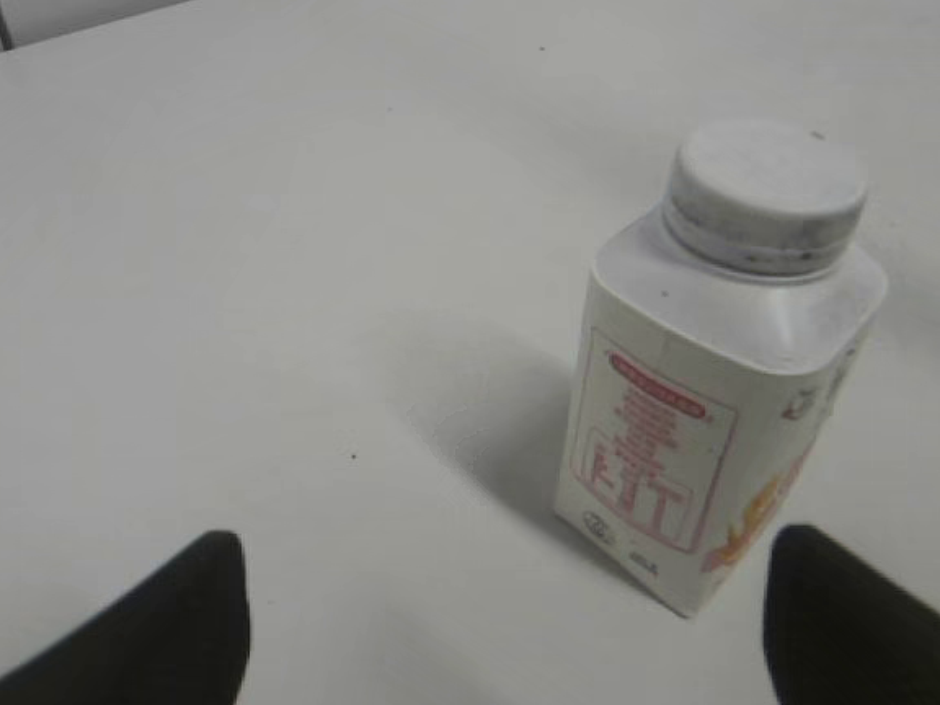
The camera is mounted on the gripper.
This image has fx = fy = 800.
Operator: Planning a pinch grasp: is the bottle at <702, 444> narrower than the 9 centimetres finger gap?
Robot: yep
